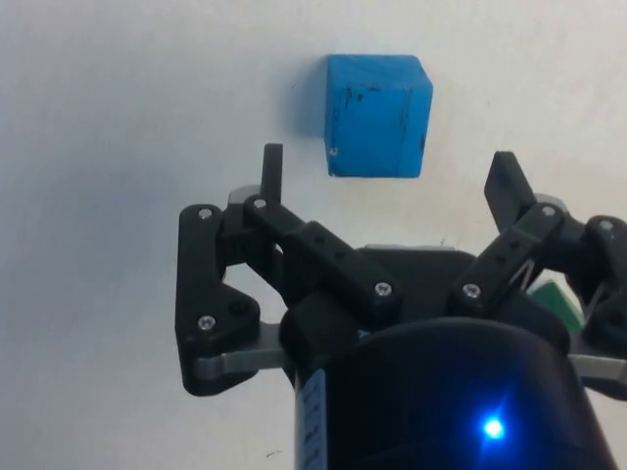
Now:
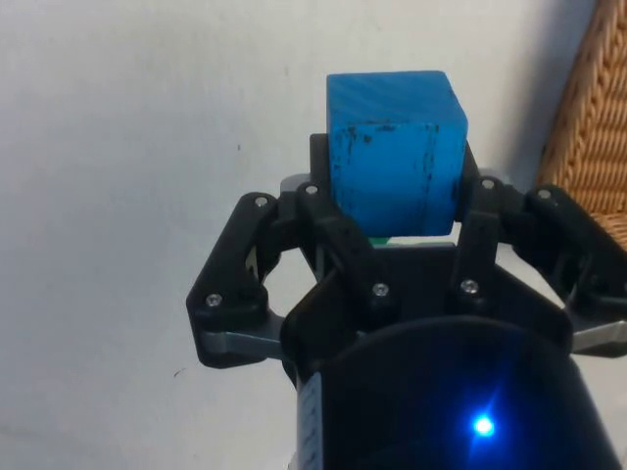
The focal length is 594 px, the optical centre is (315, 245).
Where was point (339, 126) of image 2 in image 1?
moved
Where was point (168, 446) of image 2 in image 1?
out of view
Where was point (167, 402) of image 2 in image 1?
out of view
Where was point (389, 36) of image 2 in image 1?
out of view
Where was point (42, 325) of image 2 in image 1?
[150, 378]
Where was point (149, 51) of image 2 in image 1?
hidden
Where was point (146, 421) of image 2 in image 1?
out of view
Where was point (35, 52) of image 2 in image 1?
[270, 97]
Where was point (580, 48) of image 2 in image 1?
out of view
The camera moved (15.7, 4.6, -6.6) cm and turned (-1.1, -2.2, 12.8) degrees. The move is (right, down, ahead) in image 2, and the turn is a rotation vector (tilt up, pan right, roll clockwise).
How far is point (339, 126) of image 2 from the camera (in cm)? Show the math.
In image 1: it moved, so can't triangulate
Depth by eye ~ 17.7 cm
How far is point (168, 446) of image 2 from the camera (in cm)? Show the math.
In image 1: out of view, so can't triangulate
Depth by eye ~ 63.9 cm
